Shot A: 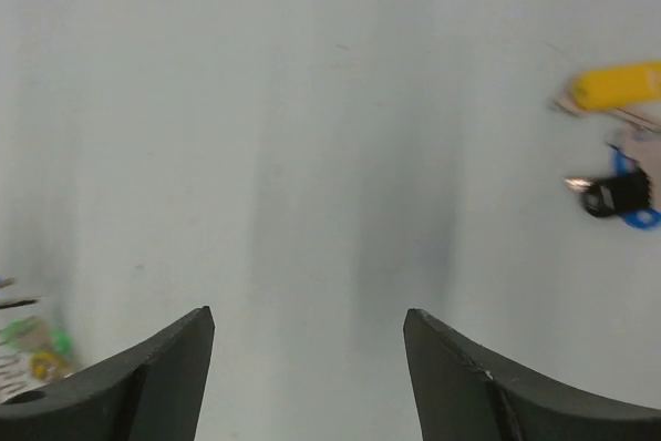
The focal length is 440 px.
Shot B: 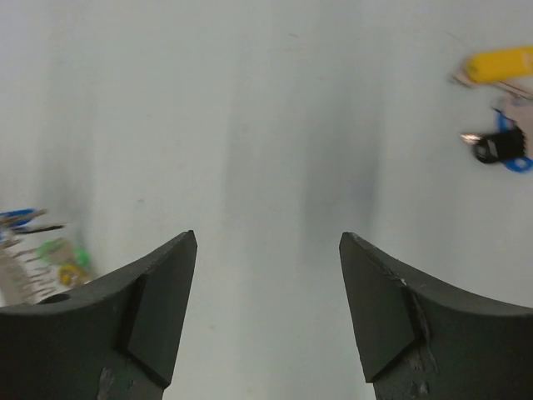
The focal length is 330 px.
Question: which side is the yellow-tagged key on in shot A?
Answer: right

